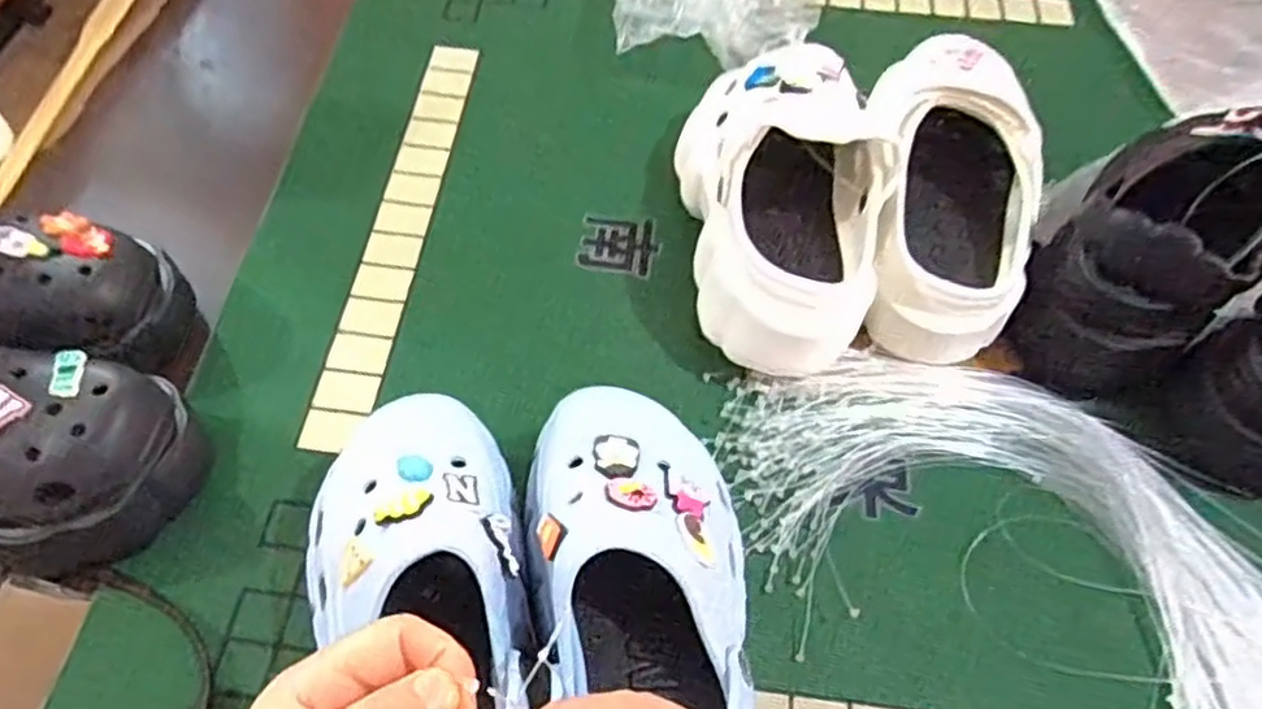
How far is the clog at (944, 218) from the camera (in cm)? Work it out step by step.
Edges: (957, 33), (952, 364)
Real size ≈ 21.9 cm
Size in pixels = √((957 − 952)² + (364 − 33)²) = 331 px
Focal length ≈ 820 px
Depth = focal length × real size / size in pixels = 820 × 21.9 / 331 = 54.3 cm
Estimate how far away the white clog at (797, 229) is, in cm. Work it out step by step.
Edges: (765, 52), (813, 373)
Real size ≈ 21.4 cm
Size in pixels = √((813 − 765)² + (373 − 52)²) = 325 px
Depth = focal length × real size / size in pixels = 820 × 21.4 / 325 = 54.0 cm
